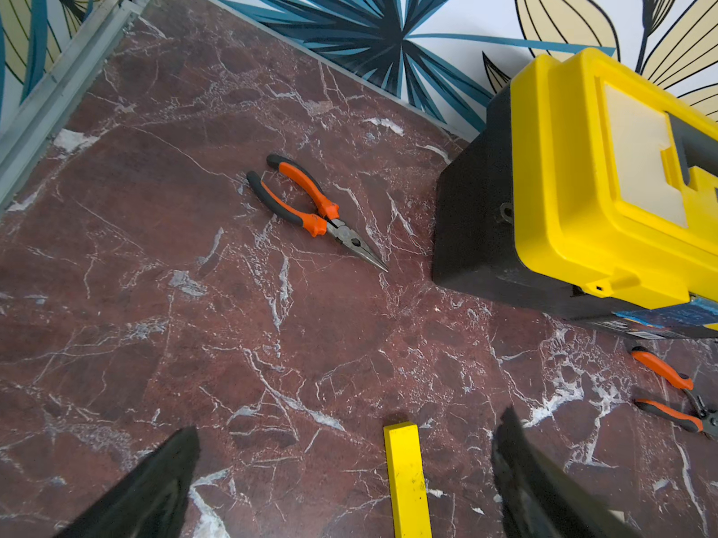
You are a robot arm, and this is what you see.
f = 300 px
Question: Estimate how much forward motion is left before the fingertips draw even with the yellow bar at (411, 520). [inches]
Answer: Approximately 3.1 in.

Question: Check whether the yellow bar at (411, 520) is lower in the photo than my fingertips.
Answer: Yes.

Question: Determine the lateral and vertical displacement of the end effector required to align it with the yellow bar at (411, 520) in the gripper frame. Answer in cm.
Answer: Right by 5.9 cm, then down by 21.6 cm.

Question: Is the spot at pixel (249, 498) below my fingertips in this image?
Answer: Yes.

